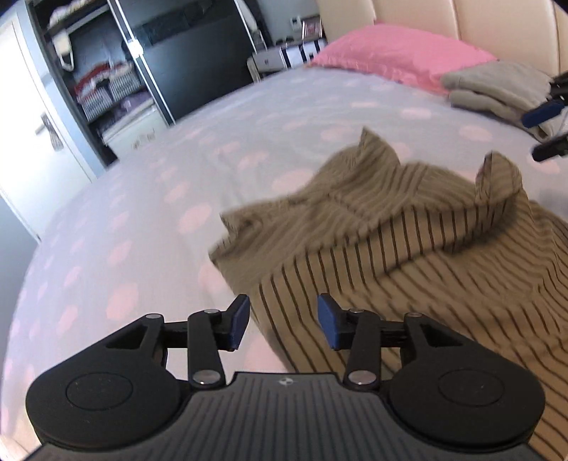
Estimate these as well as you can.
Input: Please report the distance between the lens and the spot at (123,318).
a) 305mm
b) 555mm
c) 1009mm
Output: a) 305mm
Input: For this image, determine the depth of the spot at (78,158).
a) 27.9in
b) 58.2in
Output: b) 58.2in
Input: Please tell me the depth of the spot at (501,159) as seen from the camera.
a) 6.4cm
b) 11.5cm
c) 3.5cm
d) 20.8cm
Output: d) 20.8cm
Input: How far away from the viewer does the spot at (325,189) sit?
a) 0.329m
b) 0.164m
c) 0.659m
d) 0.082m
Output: a) 0.329m
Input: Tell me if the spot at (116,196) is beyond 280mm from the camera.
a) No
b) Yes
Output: b) Yes
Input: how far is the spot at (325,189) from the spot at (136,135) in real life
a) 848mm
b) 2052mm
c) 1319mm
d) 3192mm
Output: b) 2052mm
